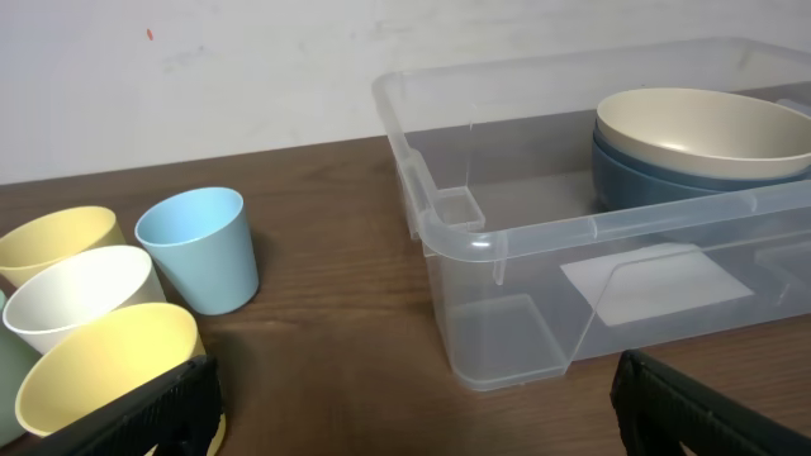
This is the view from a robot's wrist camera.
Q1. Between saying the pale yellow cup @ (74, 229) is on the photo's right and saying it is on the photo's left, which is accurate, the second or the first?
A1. The second.

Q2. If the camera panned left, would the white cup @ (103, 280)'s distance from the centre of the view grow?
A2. No.

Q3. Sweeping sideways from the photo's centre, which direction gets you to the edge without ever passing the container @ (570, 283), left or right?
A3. Left.

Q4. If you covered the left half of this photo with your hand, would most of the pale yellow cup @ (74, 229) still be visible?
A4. No.

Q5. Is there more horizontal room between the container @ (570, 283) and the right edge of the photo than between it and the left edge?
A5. No.

